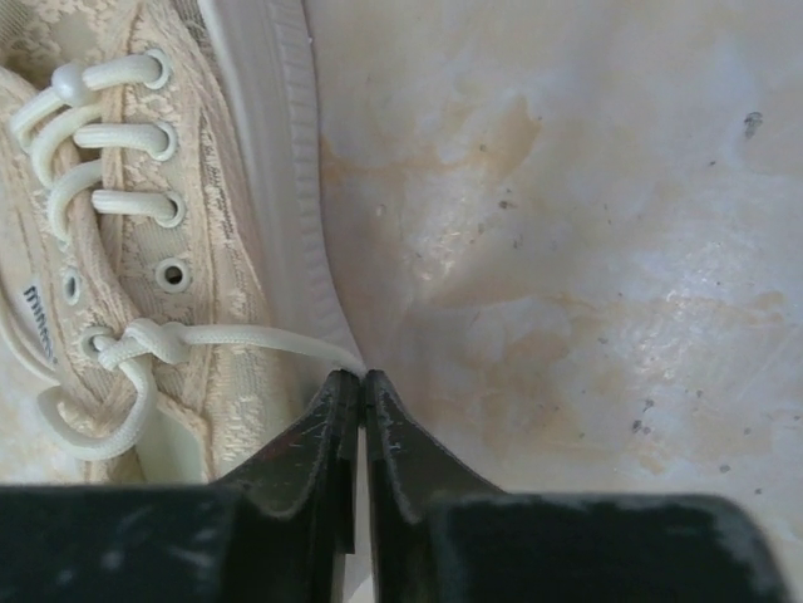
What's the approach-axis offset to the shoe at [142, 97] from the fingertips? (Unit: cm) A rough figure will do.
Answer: 4 centimetres.
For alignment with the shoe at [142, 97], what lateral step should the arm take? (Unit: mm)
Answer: Left 50 millimetres.
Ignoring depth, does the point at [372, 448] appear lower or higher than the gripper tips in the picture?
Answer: Lower.
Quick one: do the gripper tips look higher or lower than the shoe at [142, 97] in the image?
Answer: Lower.
